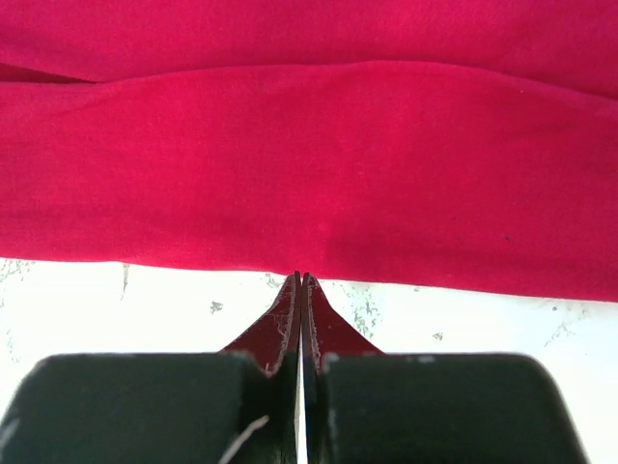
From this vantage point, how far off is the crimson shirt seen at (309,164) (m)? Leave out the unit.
0.183
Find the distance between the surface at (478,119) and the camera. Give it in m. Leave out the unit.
0.172
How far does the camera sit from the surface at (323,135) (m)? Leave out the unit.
0.181
